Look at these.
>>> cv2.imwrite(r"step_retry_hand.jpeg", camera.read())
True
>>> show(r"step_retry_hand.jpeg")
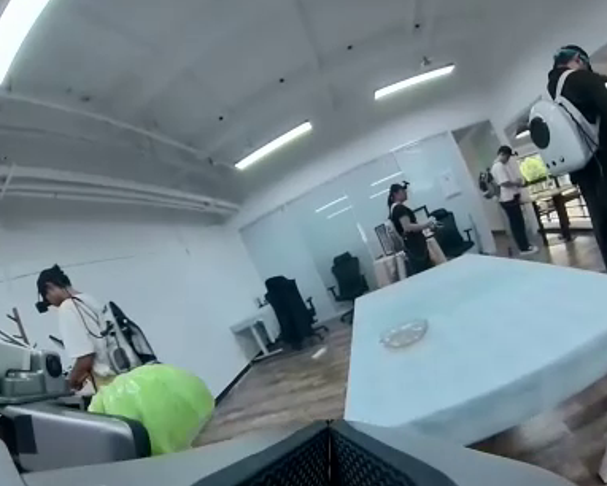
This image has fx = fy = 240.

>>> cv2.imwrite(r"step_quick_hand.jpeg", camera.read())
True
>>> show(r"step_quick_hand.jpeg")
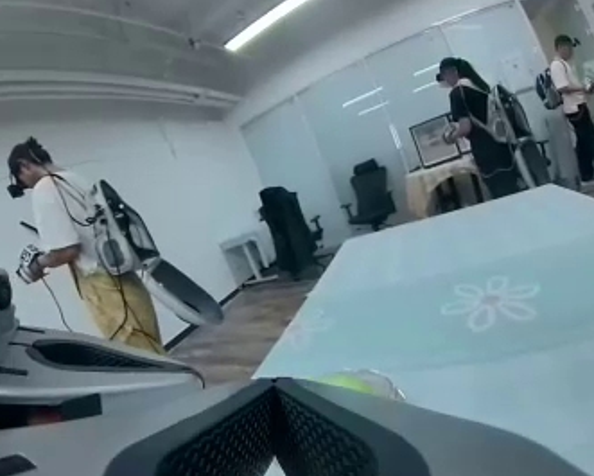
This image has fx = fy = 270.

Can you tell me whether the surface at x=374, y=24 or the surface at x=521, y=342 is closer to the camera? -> The surface at x=521, y=342.
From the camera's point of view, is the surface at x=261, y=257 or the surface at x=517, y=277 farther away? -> The surface at x=261, y=257.
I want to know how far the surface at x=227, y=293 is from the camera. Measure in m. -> 3.36m.
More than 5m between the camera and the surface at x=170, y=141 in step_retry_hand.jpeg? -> No.
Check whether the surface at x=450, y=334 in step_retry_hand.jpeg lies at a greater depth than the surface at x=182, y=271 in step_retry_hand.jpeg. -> No.
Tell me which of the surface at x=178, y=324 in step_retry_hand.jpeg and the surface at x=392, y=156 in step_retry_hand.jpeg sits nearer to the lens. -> The surface at x=178, y=324 in step_retry_hand.jpeg.
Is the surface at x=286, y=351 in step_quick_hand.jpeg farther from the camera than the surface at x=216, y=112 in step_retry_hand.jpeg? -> No.
